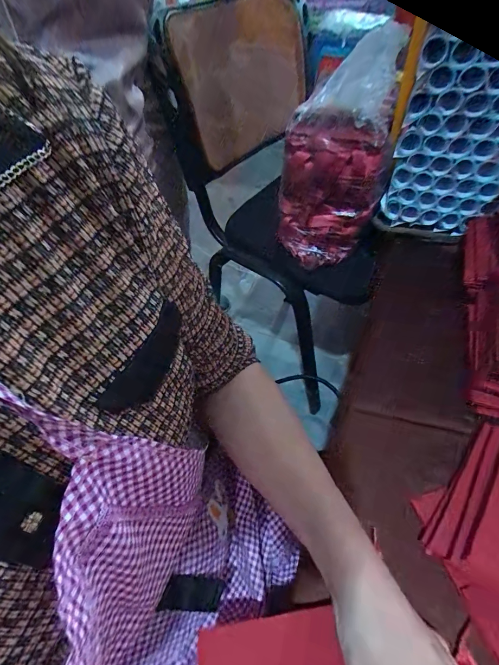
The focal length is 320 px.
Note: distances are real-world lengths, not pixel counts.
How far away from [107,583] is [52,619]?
0.03 meters

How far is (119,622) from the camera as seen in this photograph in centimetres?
22.5

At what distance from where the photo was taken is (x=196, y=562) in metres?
0.29

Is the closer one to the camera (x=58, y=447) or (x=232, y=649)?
(x=58, y=447)

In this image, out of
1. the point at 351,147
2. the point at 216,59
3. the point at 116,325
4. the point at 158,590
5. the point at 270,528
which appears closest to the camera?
the point at 116,325

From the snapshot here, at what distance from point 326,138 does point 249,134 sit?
32.6cm

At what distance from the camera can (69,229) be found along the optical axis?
0.16 metres

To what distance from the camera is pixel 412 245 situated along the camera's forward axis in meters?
0.55

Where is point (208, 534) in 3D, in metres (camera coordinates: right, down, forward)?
(-0.040, 0.193, 0.310)

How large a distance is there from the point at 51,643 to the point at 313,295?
1.923 ft

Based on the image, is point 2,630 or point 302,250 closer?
point 2,630

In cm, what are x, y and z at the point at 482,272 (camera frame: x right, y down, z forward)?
(38.2, -9.9, 52.9)

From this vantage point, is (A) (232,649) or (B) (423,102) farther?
(B) (423,102)

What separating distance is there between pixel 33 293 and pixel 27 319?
0.01m

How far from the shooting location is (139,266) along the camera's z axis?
188 mm

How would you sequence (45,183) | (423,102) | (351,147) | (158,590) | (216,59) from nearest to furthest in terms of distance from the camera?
(45,183)
(158,590)
(423,102)
(351,147)
(216,59)

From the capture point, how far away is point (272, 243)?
25.50 inches

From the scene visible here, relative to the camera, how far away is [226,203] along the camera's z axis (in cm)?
123.1

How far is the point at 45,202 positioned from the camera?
0.15 metres

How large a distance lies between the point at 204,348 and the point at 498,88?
1.487 feet

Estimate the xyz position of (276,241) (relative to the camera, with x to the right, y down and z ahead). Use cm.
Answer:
(5.4, -17.9, 63.7)

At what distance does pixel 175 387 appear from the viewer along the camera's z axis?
23.1 cm

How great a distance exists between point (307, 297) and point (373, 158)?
0.27m
